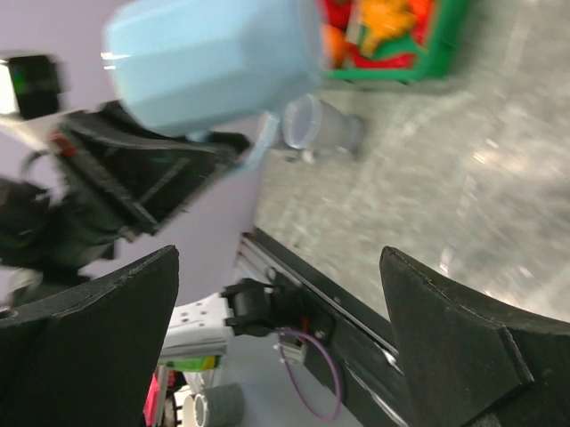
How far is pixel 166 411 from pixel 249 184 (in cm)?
105.9

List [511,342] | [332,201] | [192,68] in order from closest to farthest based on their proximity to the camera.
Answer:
[511,342], [192,68], [332,201]

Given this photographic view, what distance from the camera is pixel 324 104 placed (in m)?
0.530

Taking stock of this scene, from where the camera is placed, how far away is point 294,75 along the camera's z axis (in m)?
0.187

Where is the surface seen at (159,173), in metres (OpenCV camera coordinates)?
(-0.093, -0.027, 0.247)

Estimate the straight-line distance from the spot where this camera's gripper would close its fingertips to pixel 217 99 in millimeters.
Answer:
103

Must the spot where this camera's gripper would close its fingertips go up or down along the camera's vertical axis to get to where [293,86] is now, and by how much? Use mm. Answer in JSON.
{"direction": "up", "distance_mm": 88}

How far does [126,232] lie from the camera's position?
0.250 metres

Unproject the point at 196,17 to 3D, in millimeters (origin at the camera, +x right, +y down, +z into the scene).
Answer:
(-48, -99, 176)

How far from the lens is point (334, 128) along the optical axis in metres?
0.539

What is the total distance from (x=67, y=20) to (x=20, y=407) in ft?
2.405

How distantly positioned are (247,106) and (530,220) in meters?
0.310

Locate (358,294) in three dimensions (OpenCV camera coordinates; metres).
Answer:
(0.102, 0.126, 0.536)

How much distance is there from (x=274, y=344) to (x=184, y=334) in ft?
0.722

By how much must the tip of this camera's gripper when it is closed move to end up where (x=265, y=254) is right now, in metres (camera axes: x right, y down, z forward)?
(-0.052, 0.078, 0.637)

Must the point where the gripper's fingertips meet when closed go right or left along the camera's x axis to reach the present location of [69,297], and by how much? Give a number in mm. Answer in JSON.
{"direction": "left", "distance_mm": 52}

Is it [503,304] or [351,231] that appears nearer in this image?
[503,304]

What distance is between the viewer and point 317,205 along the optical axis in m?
0.646

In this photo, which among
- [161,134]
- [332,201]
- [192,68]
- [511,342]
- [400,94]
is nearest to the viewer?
[511,342]

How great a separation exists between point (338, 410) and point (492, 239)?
0.352 meters

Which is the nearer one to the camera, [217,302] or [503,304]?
[503,304]

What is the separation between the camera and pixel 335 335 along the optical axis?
565mm

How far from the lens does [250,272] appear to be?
833mm

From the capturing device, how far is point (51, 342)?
0.231 feet

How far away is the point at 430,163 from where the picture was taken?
0.451 meters

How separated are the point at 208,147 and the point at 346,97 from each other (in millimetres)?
432
